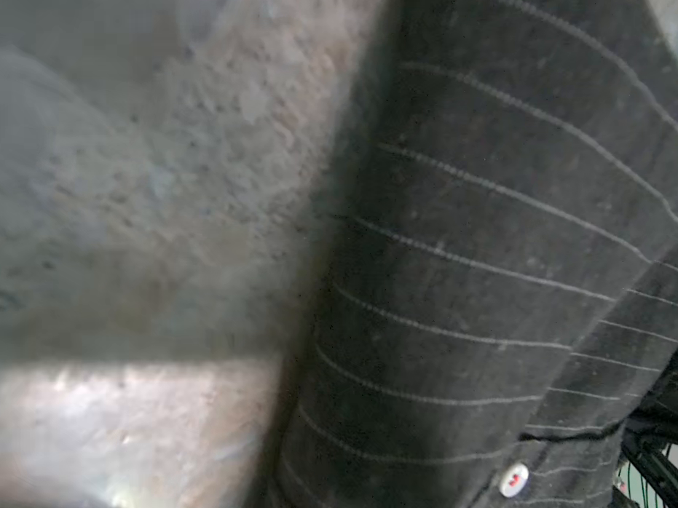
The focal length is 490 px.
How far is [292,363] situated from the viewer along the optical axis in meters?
0.096

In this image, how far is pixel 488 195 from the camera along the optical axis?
0.251 ft

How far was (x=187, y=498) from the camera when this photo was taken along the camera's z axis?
0.088m

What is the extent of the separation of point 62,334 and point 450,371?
6.1cm

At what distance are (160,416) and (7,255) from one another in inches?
1.35

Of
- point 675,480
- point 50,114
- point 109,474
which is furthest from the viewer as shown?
point 675,480

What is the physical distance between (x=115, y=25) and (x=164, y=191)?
0.018 meters

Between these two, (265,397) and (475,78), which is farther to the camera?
(265,397)

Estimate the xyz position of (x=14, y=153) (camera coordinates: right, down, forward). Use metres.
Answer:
(-0.034, -0.010, 0.051)

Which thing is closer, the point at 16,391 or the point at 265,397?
the point at 16,391

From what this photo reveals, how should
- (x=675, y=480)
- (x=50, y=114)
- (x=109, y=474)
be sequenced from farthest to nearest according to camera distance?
(x=675, y=480) > (x=109, y=474) > (x=50, y=114)

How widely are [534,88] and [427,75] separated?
0.051 feet

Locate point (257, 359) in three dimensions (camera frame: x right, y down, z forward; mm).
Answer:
(-15, 18, 88)

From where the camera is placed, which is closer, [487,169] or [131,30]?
[131,30]

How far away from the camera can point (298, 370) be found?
9.8 cm

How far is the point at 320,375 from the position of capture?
3.47 inches

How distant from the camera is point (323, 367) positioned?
0.287 ft

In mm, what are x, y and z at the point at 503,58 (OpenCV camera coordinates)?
(23, -25, 71)

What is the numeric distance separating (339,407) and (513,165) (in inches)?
1.87

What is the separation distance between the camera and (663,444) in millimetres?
242

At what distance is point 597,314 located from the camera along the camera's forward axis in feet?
0.345

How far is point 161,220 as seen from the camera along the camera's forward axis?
0.065 meters
